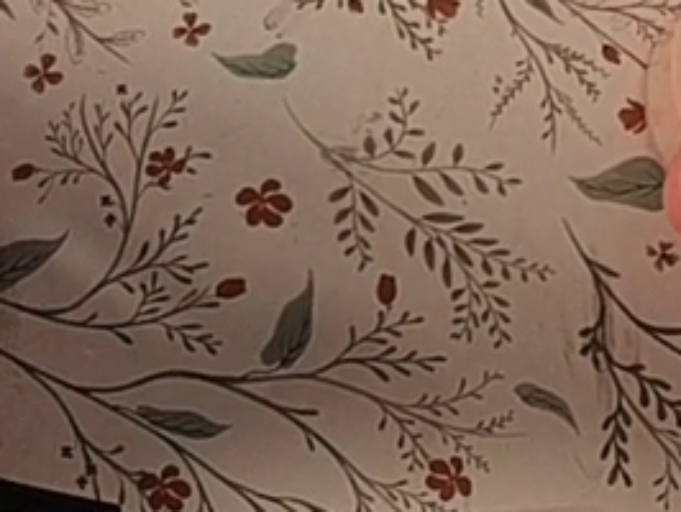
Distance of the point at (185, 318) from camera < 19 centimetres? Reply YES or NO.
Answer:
NO
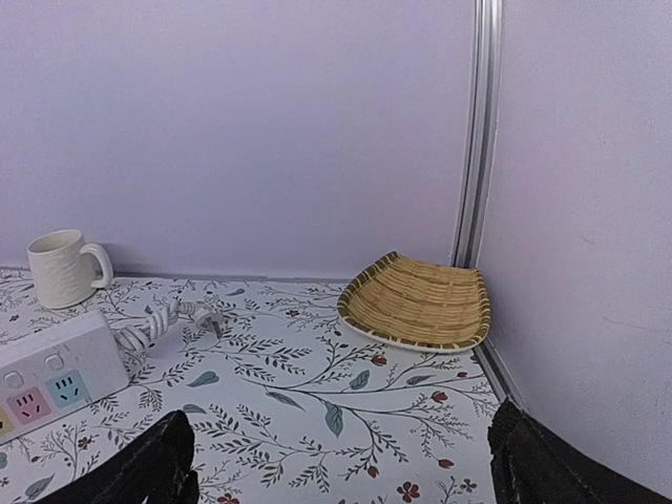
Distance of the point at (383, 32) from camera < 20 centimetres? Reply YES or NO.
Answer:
NO
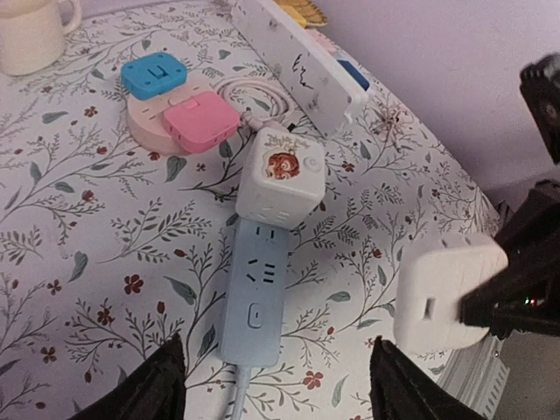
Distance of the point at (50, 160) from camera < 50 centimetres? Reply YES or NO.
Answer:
YES
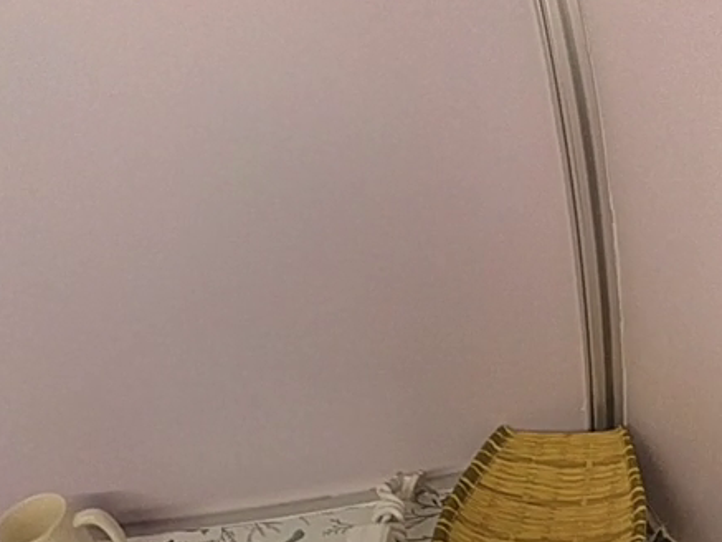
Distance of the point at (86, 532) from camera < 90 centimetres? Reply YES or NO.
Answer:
YES
